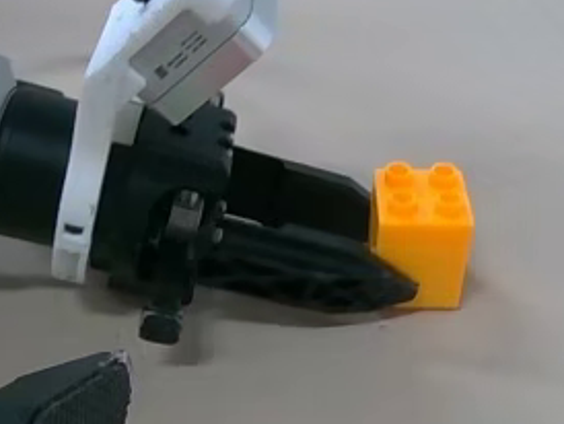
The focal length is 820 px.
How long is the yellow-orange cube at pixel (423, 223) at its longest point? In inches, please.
1.8 inches
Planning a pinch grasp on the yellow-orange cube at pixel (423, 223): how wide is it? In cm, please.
3.2 centimetres
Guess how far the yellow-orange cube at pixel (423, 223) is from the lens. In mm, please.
256 millimetres
